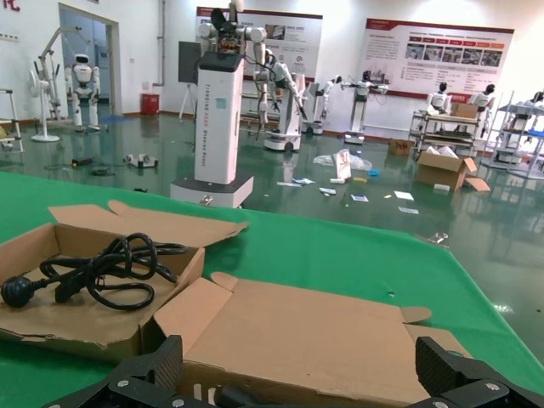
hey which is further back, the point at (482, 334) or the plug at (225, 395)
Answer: The point at (482, 334).
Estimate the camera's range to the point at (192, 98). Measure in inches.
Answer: Approximately 268.9 inches.
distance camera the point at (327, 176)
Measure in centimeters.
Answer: Approximately 431.1 centimeters.
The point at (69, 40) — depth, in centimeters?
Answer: Approximately 531.3 centimeters.
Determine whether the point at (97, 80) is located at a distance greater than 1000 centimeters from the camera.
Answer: No.
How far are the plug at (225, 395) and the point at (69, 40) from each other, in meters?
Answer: Approximately 6.649 meters.
